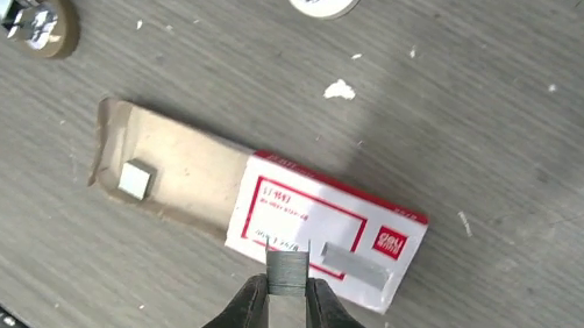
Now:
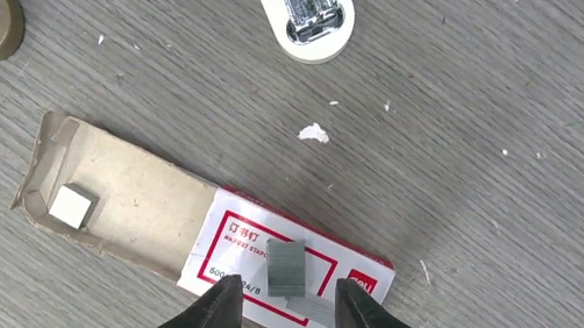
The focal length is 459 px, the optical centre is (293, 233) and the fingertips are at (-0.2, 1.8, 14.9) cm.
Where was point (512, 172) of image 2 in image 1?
[562, 110]
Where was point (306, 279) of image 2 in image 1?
[338, 237]
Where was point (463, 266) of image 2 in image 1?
[508, 217]
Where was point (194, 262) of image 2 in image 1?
[237, 224]
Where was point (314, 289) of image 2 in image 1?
[347, 245]
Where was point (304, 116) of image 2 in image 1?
[328, 74]
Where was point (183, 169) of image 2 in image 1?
[221, 138]
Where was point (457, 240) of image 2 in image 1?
[500, 189]
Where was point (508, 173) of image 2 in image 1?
[557, 112]
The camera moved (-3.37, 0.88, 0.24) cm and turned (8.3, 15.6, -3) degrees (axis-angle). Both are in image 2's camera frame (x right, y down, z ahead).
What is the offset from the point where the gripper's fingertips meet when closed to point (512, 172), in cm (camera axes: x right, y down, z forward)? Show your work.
Match in image 1: (562, 110)
Lens distortion: small
With the camera's turn undone = (562, 110) rotated by (-8.3, -15.6, 3) degrees = (413, 198)
Shift in x = 413 - 512 = -99 px
Pixels from centre = 413 - 293 = 120 px
Depth = (focal length * move right - pixels from centre * move ahead) / shift = (459 * (-3.37) - 120 * 0.24) / (-99) = (-1546.83 - 28.8) / (-99) = -1575.63 / (-99) = 15.9 cm
Right of the camera = (x - centre x) * depth / focal length = (512 - 293) * 15.9 / 459 = 7.6 cm
Down from the camera = (y - centre y) * depth / focal length = (172 - 233) * 15.9 / 459 = -2.1 cm
Offset = (right, down, depth) - fingertips = (7.6, -2.1, 15.9) - (-0.2, 1.8, 14.9) = (7.8, -3.9, 1.0) cm
Would closing now pinch that exact spot? no
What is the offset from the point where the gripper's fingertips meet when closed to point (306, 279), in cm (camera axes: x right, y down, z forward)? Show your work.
Match in image 1: (338, 237)
Lens distortion: small
With the camera's turn undone = (338, 237) rotated by (-8.3, -15.6, 3) degrees = (210, 304)
Shift in x = 210 - 306 = -96 px
Pixels from centre = 210 - 293 = -83 px
Depth = (focal length * move right - pixels from centre * move ahead) / shift = (459 * (-3.37) - (-83) * 0.24) / (-96) = (-1546.83 - (-19.92)) / (-96) = -1526.91 / (-96) = 15.9 cm
Right of the camera = (x - centre x) * depth / focal length = (306 - 293) * 15.9 / 459 = 0.5 cm
Down from the camera = (y - centre y) * depth / focal length = (279 - 233) * 15.9 / 459 = 1.6 cm
Offset = (right, down, depth) - fingertips = (0.5, 1.6, 15.9) - (-0.2, 1.8, 14.9) = (0.7, -0.2, 1.0) cm
Would closing now pinch that exact spot? maybe
